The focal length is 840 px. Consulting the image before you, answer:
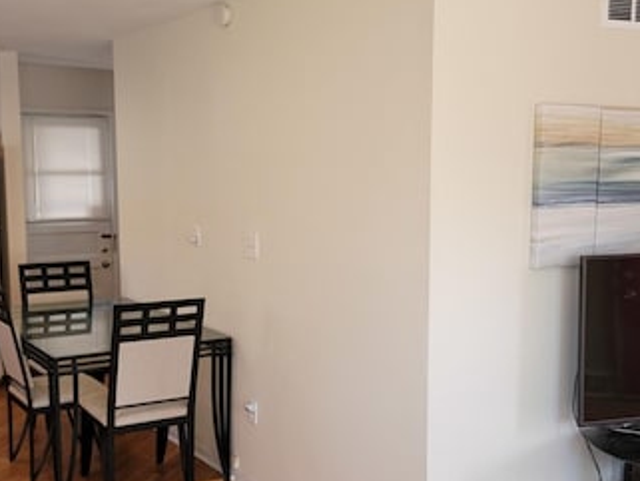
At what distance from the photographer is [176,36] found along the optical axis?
4.44m

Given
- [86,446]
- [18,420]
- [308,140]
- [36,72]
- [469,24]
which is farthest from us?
[36,72]

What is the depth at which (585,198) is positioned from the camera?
126 inches

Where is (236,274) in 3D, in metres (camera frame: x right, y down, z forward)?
(-0.41, 0.16, 4.04)

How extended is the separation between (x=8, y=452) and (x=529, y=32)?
3.36m

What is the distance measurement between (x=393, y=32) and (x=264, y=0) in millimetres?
930

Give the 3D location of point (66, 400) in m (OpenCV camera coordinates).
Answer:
(-1.25, 0.79, 4.01)

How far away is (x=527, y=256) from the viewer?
3.11 m

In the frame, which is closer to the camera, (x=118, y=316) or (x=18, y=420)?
(x=118, y=316)

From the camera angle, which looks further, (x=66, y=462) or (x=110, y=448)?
(x=66, y=462)

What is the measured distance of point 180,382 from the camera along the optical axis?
3.90 metres

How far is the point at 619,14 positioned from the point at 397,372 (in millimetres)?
1565

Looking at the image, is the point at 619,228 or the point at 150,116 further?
the point at 150,116

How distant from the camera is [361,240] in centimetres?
321

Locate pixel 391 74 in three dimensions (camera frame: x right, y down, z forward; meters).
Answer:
(0.25, -0.58, 3.03)

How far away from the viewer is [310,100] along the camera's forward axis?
345 cm

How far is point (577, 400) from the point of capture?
308 cm

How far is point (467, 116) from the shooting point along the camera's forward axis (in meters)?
2.93

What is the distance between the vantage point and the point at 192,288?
4460 mm

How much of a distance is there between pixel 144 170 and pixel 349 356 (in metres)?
2.14

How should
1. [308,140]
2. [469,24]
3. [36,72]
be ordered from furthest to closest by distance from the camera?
[36,72] → [308,140] → [469,24]

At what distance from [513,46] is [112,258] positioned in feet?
15.5

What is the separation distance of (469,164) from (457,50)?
15.1 inches
